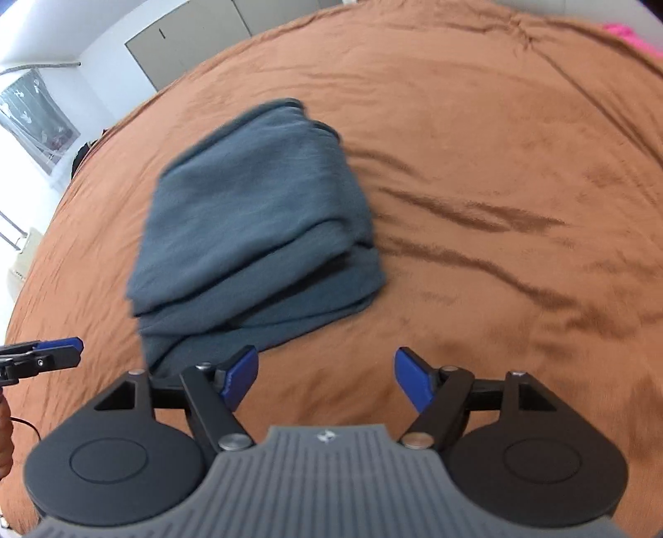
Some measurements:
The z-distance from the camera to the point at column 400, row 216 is twenty-seven centimetres.
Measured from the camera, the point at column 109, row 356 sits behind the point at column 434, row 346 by ten centimetres.
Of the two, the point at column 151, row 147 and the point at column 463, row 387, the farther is the point at column 151, row 147.
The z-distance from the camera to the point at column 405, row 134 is thirty-three centimetres.
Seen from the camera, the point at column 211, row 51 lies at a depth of two hundred thirty centimetres.
